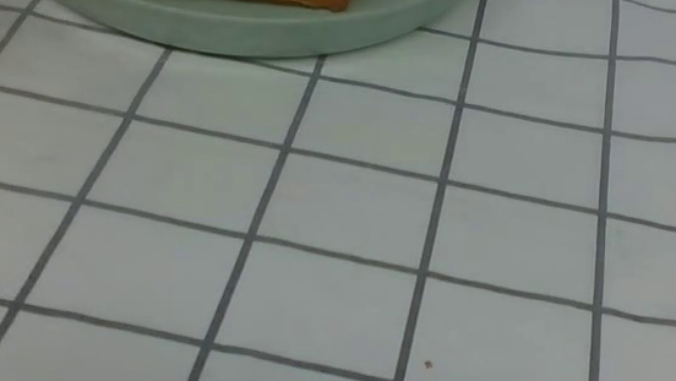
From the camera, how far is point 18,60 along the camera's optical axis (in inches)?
13.89

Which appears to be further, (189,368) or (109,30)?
(109,30)

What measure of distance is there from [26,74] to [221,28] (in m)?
0.061

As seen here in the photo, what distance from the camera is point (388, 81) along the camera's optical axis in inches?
14.27

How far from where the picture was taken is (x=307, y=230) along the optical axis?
0.306 metres

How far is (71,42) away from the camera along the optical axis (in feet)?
1.188

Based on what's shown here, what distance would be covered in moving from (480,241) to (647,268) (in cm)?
4.7

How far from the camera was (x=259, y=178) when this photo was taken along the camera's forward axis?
0.321 m

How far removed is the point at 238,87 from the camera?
0.353 meters

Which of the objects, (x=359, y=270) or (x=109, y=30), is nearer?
(x=359, y=270)

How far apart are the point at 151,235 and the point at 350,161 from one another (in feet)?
0.214

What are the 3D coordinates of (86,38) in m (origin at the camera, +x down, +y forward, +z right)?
(-0.048, 0.364, -0.080)

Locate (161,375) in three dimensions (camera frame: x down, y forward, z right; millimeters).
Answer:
(44, 263, -42)

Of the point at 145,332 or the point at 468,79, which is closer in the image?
the point at 145,332

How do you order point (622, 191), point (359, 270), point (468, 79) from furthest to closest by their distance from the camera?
1. point (468, 79)
2. point (622, 191)
3. point (359, 270)

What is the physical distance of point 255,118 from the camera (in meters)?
0.342

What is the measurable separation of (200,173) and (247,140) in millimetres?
21

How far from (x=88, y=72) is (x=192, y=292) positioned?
0.100 meters

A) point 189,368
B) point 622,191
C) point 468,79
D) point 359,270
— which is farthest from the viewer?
point 468,79

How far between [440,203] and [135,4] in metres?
0.113

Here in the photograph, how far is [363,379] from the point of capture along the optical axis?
0.878 feet

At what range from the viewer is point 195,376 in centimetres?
26.4

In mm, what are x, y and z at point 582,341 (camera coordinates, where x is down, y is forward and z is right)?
(39, 283, 63)
